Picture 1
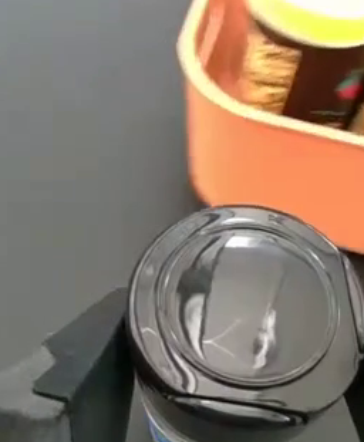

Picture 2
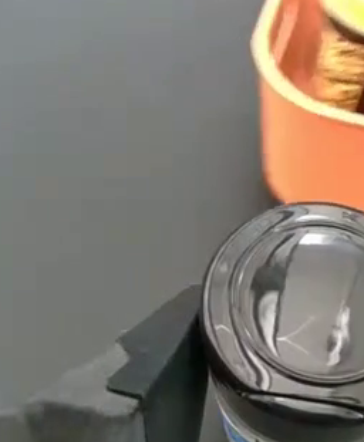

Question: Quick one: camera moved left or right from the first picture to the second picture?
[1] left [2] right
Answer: 1

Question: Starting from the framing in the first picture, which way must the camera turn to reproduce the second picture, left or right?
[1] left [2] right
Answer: 1

